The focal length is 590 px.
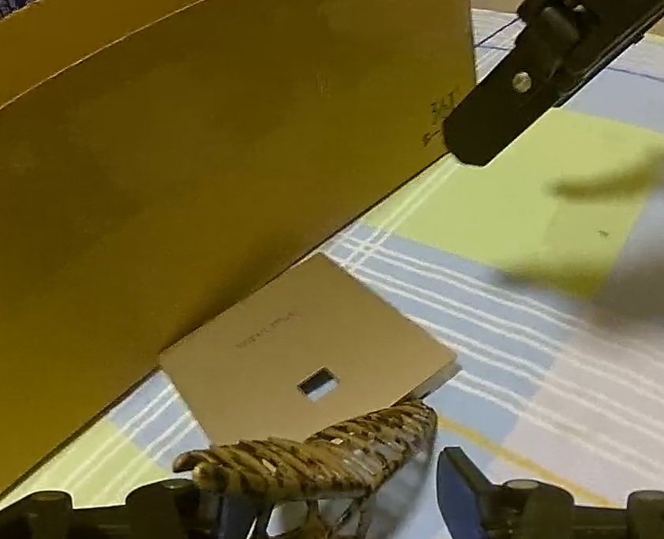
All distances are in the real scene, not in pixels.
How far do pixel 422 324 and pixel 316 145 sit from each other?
0.09 m

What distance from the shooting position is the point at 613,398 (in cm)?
18.2

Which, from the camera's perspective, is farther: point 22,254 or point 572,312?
point 572,312

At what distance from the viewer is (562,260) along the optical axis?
0.775 ft

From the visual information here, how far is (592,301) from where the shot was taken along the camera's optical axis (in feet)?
0.71

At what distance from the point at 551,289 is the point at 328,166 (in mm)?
108

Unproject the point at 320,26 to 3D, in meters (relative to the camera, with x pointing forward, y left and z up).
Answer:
(0.220, 0.005, 0.096)

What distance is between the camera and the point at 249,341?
0.748 ft

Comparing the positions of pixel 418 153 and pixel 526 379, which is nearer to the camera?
pixel 526 379

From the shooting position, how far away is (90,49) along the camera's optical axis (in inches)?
13.96

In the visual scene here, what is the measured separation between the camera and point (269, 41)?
209mm

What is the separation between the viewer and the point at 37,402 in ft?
0.66

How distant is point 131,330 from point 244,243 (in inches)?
2.30

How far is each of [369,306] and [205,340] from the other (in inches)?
2.65

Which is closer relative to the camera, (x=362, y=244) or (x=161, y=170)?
(x=161, y=170)

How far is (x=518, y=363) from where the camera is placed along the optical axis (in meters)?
0.20

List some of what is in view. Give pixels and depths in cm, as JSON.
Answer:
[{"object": "flat grey TP-LINK box", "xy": [304, 357], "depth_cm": 21.6}, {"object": "open cardboard box", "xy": [90, 231], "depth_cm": 19.1}]

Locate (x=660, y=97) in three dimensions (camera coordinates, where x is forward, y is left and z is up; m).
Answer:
(0.324, -0.207, 0.114)
